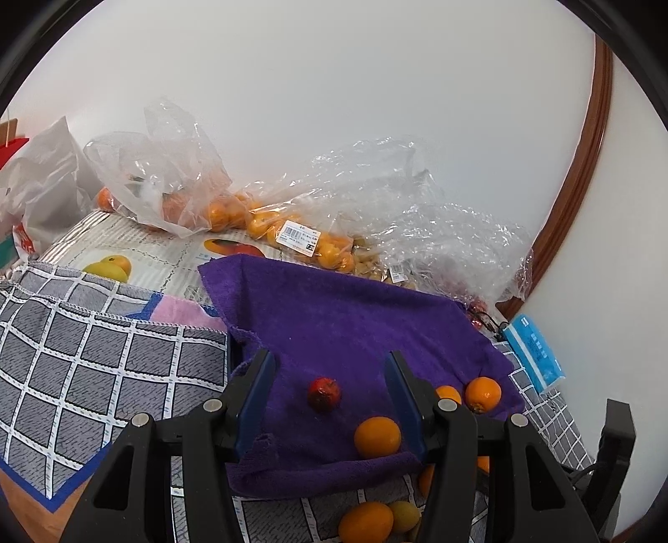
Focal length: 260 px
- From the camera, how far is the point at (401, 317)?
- ~33.1 centimeters
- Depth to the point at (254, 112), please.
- ~31.6 centimeters
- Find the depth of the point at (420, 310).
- ~35.1 centimeters
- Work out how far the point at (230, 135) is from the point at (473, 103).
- ~44.8 centimeters
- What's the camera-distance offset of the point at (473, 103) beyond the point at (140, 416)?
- ~27.7 centimeters
